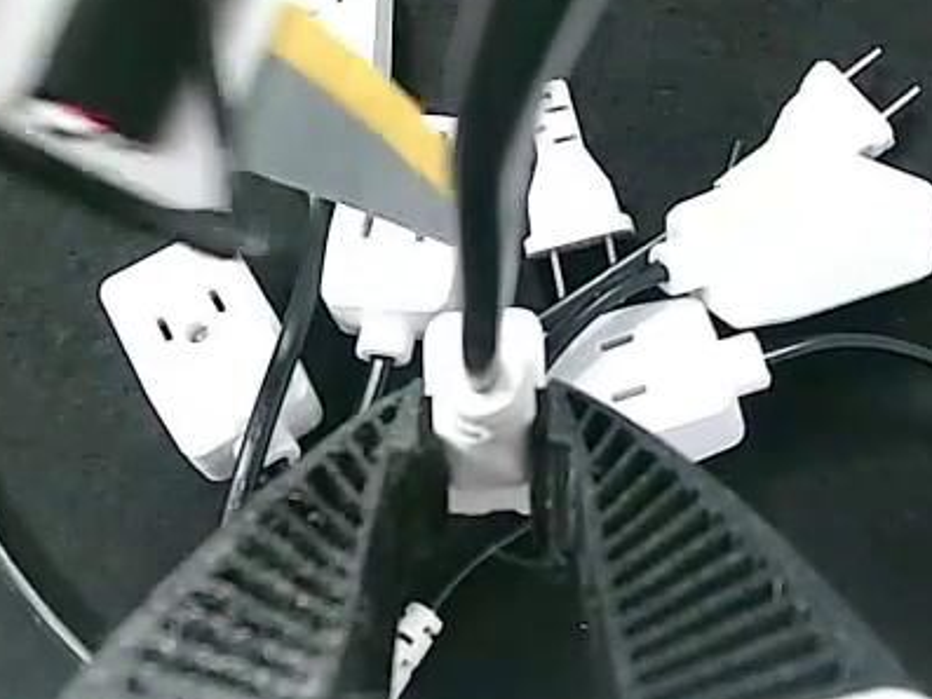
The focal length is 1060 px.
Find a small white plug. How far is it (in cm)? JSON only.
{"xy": [480, 425], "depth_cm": 12.5}
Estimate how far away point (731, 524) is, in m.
0.10
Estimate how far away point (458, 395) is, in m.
0.12
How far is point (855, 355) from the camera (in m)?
0.22
